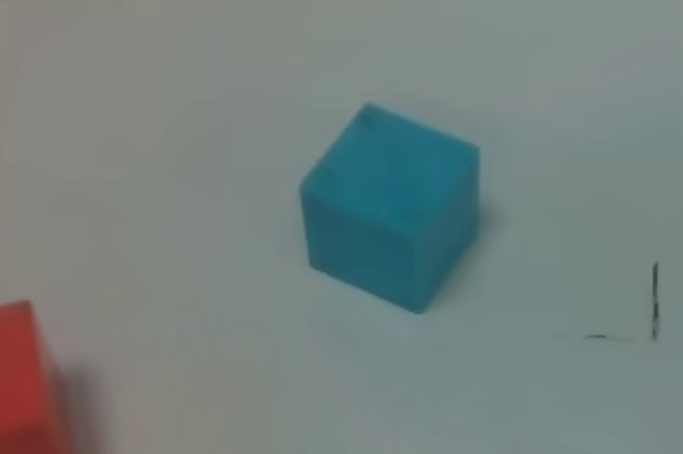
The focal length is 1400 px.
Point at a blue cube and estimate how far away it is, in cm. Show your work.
Position in the image: (388, 206)
Opposite edges: (355, 285), (428, 126)
Span in the image = √((428 - 355)² + (285 - 126)²) = 175 px
Physical span ≈ 5.4 cm
Depth = focal length · physical span / span in the image = 1400 · 5.4 / 175 = 43.2 cm
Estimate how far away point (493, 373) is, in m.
0.426
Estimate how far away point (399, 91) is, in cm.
50.1
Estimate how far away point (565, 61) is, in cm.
51.4
